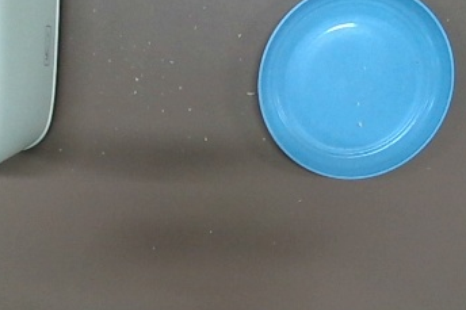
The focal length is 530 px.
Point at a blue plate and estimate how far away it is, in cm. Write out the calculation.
Location: (355, 79)
Edge pixels: (259, 79), (453, 79)
Size in pixels = 453 - 259 = 194 px
Real size ≈ 19.7 cm
Distance = focal length * real size / size in pixels = 530 * 19.7 / 194 = 53.8 cm
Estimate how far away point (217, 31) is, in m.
0.538
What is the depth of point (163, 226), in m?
0.599
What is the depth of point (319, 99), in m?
0.552
